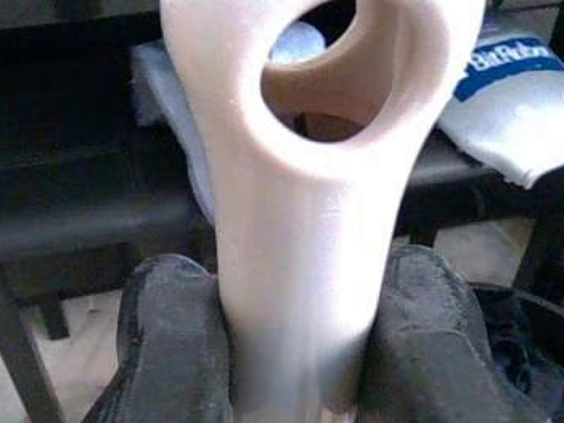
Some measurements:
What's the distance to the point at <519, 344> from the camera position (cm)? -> Maybe 66.6 cm.
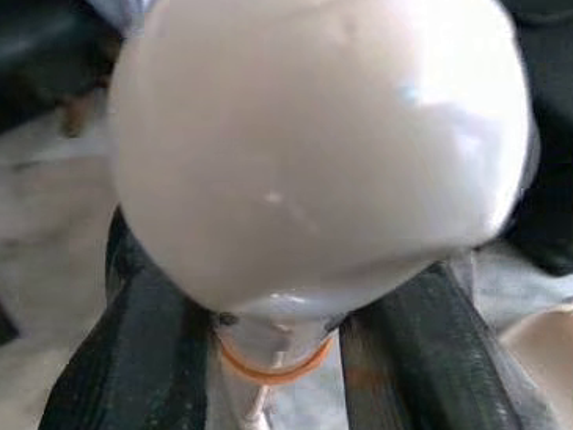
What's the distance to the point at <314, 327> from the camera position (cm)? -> Maybe 8.0 cm.
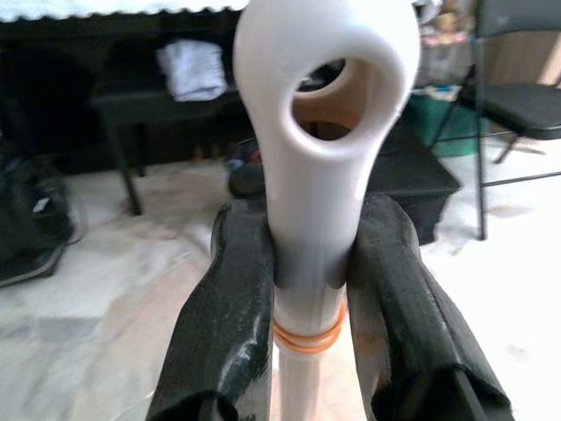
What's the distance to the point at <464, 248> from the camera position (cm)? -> Maybe 116.6 cm.
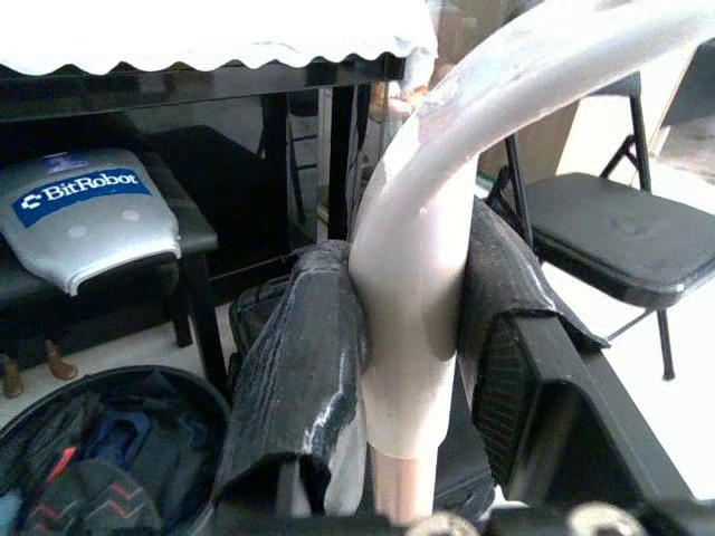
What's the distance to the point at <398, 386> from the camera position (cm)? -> Maybe 9.1 cm.
